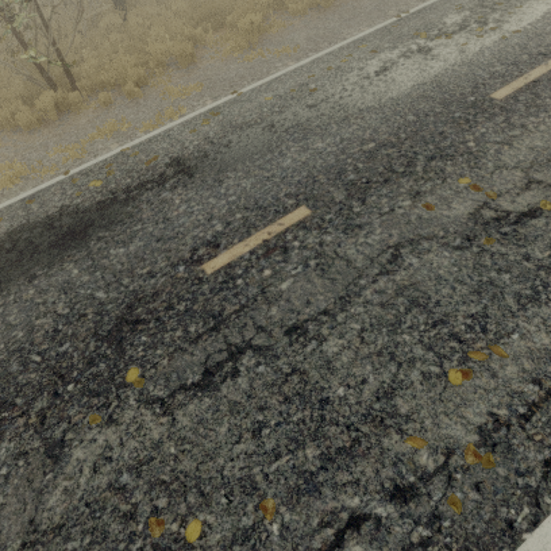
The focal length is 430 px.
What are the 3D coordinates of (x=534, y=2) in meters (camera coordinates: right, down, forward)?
(4.96, -5.29, 8.60)

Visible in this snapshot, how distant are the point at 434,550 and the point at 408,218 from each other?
128 inches

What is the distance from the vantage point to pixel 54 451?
3.69 m

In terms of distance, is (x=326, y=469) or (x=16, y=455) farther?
(x=16, y=455)

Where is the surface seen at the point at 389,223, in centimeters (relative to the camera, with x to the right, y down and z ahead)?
(129, -60, 505)

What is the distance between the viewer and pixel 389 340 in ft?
13.4

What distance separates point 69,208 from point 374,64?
5829mm

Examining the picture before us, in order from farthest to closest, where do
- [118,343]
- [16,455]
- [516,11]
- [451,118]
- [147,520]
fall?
[516,11] > [451,118] > [118,343] > [16,455] > [147,520]

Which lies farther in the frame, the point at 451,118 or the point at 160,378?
the point at 451,118

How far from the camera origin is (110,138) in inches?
308

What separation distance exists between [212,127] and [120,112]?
2.57 m

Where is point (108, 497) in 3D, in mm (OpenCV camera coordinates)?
(-1341, 1773, 3407)

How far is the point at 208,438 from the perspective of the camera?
3647 millimetres

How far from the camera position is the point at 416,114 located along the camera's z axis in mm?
6483

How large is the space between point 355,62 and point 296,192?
391cm

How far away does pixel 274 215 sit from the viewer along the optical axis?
537cm

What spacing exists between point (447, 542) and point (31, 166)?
7.74 meters

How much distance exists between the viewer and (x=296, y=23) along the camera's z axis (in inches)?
407

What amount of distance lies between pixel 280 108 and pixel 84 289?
4.42 m

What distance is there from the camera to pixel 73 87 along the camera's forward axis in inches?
361

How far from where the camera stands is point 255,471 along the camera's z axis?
11.3 feet

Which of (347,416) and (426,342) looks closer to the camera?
(347,416)

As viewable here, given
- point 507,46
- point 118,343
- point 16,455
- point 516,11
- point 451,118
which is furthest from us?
point 516,11
